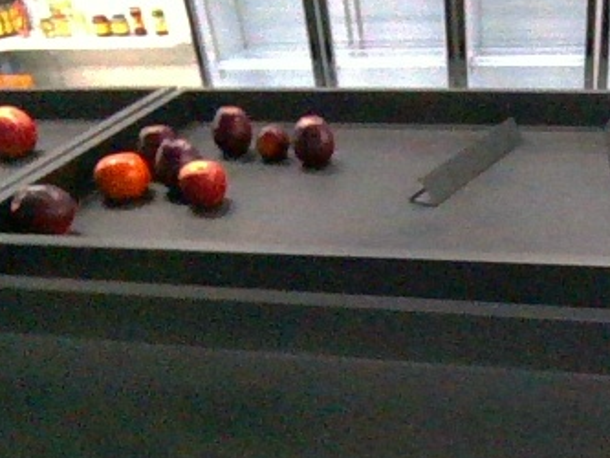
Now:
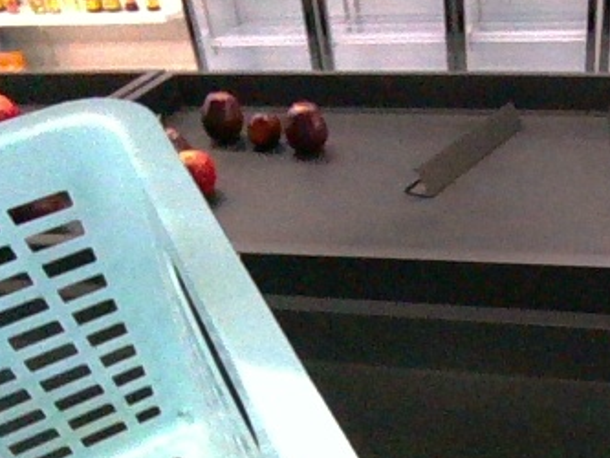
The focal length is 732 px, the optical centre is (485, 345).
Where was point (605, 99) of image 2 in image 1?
[603, 116]
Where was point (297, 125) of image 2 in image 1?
[305, 138]
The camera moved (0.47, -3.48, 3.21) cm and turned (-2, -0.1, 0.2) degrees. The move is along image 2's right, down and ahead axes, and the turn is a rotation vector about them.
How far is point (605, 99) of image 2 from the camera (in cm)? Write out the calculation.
In image 1: (603, 116)
Lens distortion: small
Corrected for the turn = (603, 116) rotated by (2, 0.1, -0.2) degrees = (605, 87)
Parallax in y = 87 - 99 = -12 px
Pixels from centre = 87 - 345 = -258 px
Depth = (focal length * move down - pixels from centre * move ahead) / parallax = (732 * (-3.48) - (-258) * 3.21) / (-12) = (-2547.36 - (-828.18)) / (-12) = -1719.18 / (-12) = 143.3 cm
